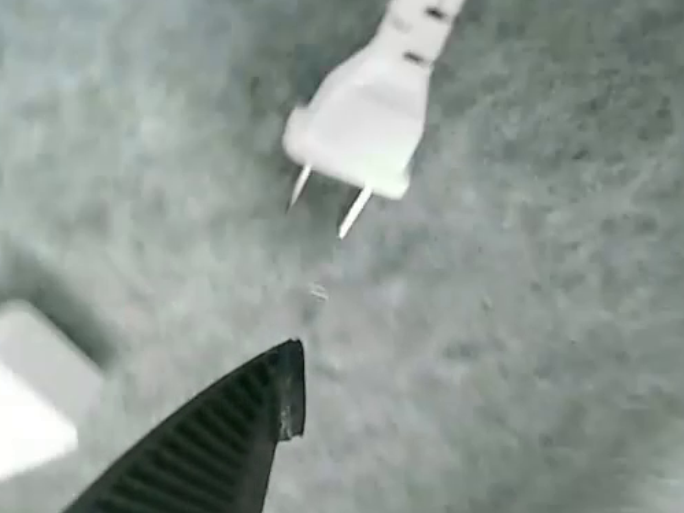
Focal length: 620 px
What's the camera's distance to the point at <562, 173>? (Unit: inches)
5.1 in.
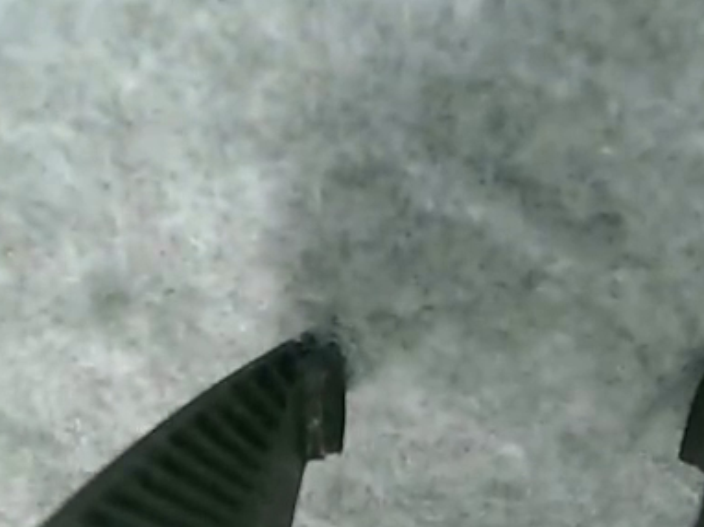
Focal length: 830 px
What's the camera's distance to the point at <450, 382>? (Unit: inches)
4.8 in.
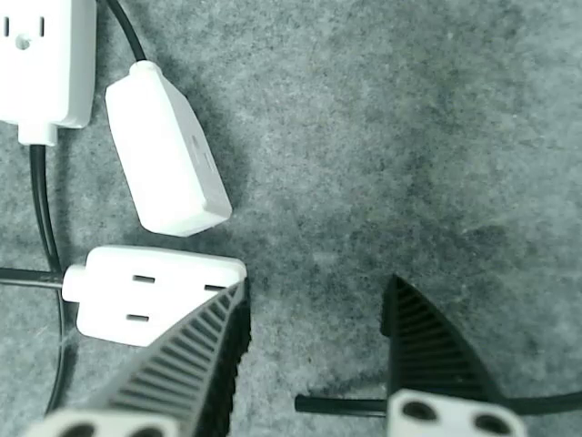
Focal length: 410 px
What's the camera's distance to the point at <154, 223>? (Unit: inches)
4.8 in.
